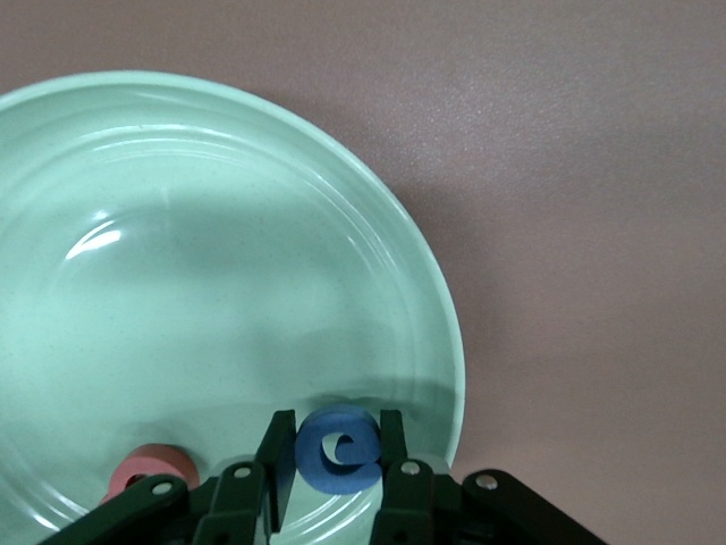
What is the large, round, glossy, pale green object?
It is a plate or shallow dish.
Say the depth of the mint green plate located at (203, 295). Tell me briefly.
Maybe 157 millimeters.
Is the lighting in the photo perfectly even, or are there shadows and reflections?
There are soft shadows and bright reflections, so the lighting is not perfectly even.
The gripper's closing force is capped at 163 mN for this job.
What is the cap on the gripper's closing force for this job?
The closing force is capped at 163 mN.
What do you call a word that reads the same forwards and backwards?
It is called a palindrome.
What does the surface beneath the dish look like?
It is a plain, smooth, brownish-pink surface with a slight sheen.
